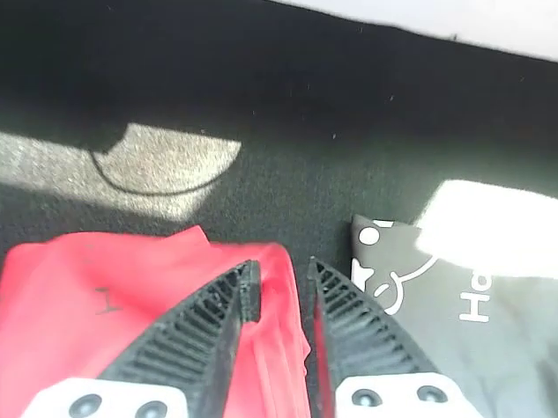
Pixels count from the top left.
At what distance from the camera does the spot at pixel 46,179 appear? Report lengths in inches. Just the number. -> 10.0
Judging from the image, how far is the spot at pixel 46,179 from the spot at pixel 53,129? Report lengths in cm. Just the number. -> 3.3
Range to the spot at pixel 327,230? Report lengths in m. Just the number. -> 0.264
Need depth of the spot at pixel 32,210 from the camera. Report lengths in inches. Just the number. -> 9.9
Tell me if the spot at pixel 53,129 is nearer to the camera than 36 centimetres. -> Yes.
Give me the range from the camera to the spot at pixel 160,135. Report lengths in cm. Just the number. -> 26.7
